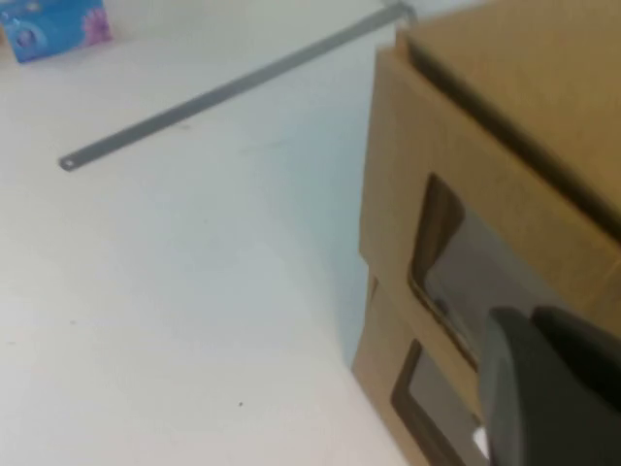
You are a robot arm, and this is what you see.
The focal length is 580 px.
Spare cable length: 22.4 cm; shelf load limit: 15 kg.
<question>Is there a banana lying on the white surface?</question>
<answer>No, there isn't.</answer>
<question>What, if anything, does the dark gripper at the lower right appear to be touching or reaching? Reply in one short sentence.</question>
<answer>It appears to be at the brown cardboard-like box on the right.</answer>
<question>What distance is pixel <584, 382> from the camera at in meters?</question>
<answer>around 0.080 m</answer>
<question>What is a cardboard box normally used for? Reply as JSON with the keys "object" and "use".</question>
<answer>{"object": "cardboard box", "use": "storing or carrying things"}</answer>
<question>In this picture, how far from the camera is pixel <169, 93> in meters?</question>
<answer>around 0.756 m</answer>
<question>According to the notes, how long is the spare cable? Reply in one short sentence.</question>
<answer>The spare cable is 22.4 cm long.</answer>
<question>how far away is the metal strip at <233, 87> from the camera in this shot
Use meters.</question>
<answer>around 0.756 m</answer>
